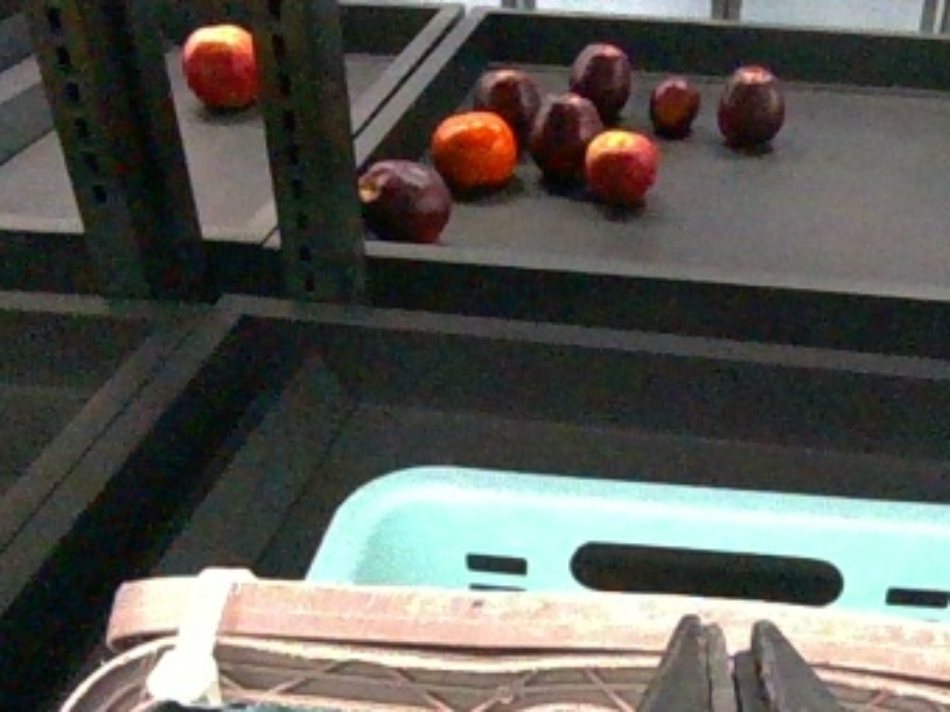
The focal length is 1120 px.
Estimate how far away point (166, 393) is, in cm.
73.2
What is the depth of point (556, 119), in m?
1.204
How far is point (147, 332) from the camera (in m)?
0.826
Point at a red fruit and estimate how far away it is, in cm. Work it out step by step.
Pixel: (620, 161)
Edges: (622, 130), (622, 206)
Apparent span = 206 − 130 = 76 px
True span ≈ 7.8 cm
Depth = focal length × true span / apparent span = 1120 × 7.8 / 76 = 114.9 cm
